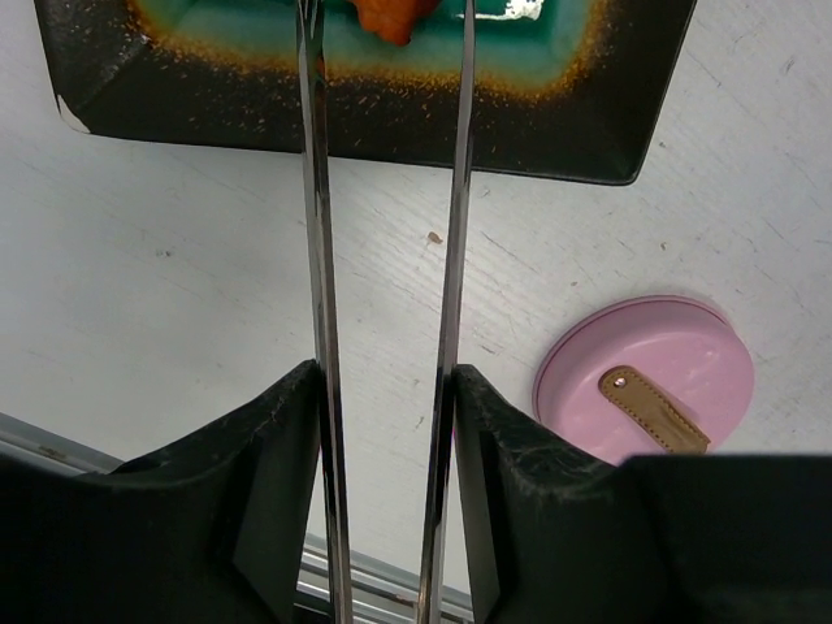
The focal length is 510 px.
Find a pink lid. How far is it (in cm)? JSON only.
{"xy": [671, 338], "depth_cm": 23.3}
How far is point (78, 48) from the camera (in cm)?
16.3
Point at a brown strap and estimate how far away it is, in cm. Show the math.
Location: (622, 384)
Edge pixels: (642, 427), (667, 397)
Apparent size = √((667 - 642)² + (427 - 397)²) = 39 px
Real size ≈ 1.9 cm
Depth = focal length · real size / apparent size = 510 · 1.9 / 39 = 24.8 cm
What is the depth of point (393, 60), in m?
0.177
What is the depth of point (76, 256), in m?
0.225
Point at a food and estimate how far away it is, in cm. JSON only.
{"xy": [394, 20], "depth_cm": 16.6}
